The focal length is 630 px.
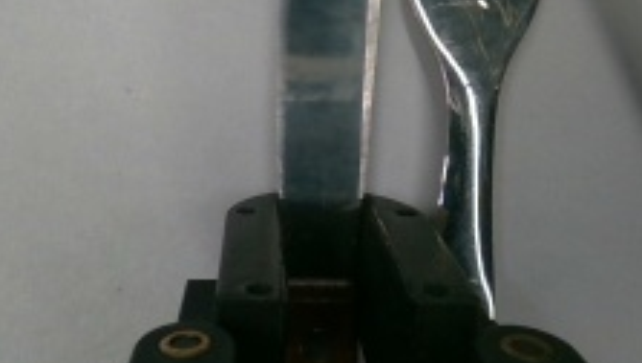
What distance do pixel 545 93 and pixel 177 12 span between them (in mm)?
61

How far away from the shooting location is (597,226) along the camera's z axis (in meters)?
0.110

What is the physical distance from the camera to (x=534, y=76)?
106 mm

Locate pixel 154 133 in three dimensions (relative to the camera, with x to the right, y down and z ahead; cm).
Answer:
(-2.7, -0.8, 10.0)

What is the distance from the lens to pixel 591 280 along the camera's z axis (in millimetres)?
111

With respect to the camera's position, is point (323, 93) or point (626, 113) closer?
point (323, 93)

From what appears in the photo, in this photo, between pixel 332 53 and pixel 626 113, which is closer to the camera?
pixel 332 53

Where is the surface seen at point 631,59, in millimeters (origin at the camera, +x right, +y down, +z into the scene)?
(50, -20, 107)

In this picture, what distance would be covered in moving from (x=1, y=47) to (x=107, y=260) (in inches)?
1.51

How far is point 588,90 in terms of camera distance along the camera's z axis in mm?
107

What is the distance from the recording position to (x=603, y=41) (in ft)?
0.349

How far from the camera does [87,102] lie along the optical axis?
0.098 m

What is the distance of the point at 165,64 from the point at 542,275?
0.072 meters

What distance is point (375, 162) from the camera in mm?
91

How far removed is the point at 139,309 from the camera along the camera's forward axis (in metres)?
0.103

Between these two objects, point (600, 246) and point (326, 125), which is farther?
point (600, 246)

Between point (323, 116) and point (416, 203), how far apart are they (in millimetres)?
26

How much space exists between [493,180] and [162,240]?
2.21 inches

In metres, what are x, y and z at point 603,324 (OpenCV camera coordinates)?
(0.048, 0.025, 0.112)

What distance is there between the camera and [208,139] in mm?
101
